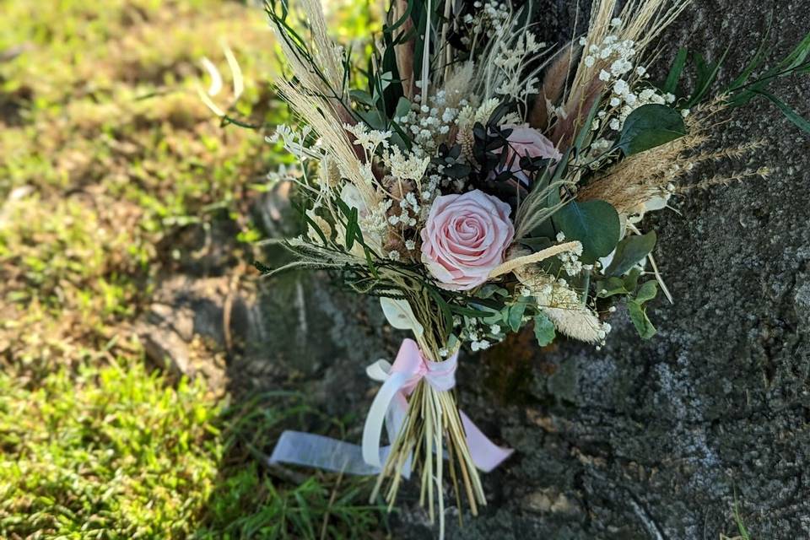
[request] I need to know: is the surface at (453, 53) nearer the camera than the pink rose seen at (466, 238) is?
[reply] no
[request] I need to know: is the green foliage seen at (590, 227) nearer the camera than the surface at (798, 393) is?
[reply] yes
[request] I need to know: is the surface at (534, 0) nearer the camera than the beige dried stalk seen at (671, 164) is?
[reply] no
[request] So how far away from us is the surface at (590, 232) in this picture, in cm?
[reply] 50.8 cm
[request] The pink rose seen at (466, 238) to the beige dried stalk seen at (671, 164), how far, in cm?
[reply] 12.5 cm
